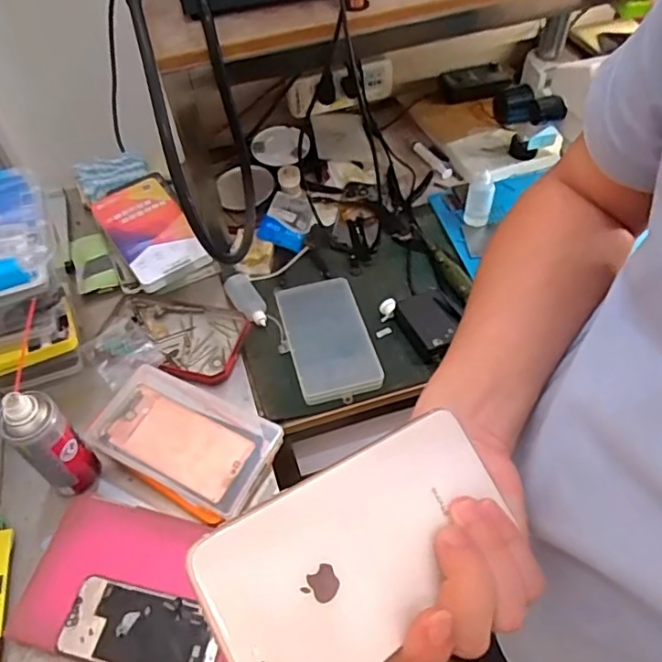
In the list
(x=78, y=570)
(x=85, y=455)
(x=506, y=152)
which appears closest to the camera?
(x=78, y=570)

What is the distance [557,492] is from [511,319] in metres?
0.11

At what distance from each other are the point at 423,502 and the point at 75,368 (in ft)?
1.73

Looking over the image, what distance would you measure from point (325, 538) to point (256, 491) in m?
0.36

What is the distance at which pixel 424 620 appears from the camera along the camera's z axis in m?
0.22

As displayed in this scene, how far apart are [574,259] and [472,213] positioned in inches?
19.74

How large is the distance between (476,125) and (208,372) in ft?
2.08

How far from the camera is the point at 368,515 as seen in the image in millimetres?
256

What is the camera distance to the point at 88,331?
0.77 m

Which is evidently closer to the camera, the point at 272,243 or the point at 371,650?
the point at 371,650

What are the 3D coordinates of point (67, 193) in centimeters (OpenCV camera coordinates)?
(-40.1, -20.9, 87.4)

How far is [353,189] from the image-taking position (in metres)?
0.91

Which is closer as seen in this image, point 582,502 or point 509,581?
point 509,581

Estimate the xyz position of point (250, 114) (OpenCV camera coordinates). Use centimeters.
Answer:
(-13.6, -36.2, 98.0)

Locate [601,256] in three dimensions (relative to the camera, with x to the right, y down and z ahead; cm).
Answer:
(17.4, -4.8, 38.5)

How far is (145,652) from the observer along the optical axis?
1.594 feet

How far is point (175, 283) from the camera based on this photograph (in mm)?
761

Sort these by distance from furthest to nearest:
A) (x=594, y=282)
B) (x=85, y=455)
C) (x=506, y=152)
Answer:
(x=506, y=152) > (x=85, y=455) > (x=594, y=282)

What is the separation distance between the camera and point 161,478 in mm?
574

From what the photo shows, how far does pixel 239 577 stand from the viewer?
8.43 inches

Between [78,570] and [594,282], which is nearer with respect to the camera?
[594,282]

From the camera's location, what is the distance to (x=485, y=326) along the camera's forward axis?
0.37m

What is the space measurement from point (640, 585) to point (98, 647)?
1.462 ft
